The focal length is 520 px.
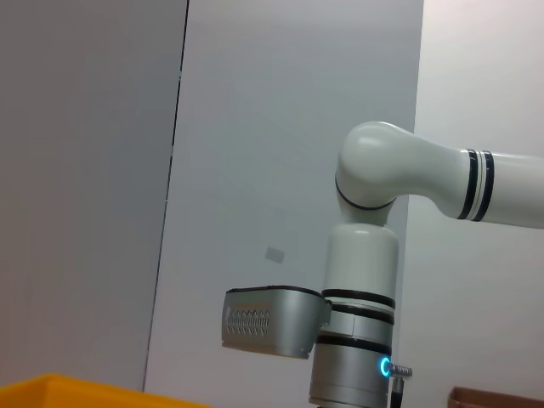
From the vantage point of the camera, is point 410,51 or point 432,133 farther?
point 432,133

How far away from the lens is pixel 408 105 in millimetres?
849

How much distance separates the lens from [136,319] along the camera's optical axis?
2.738 feet

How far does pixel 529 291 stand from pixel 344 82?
4.039 ft

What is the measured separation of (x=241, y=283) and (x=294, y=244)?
0.365ft

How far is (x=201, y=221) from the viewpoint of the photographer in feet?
2.930

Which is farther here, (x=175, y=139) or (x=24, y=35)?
(x=175, y=139)

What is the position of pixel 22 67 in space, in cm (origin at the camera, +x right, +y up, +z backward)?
(-25.5, 14.5, -54.7)

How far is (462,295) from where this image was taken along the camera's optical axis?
1.760 metres

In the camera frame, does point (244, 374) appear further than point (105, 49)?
Yes

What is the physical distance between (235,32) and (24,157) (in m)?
0.472

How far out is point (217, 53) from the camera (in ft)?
2.979

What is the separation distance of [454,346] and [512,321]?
20.3 centimetres

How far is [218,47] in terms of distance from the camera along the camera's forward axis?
35.77 inches

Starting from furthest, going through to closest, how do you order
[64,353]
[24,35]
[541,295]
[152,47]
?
[541,295]
[152,47]
[64,353]
[24,35]

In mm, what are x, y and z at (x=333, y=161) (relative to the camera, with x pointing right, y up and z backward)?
(112, 75, -862)

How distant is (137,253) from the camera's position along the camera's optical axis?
2.680 feet

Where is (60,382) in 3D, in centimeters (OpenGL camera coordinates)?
(-20.8, -17.8, -53.0)

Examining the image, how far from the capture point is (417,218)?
5.900 ft

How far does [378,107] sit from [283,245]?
0.908ft

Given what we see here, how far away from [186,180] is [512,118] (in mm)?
1260

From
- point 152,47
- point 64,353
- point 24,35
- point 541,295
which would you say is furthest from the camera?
point 541,295

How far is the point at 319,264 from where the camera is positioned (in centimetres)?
85.3
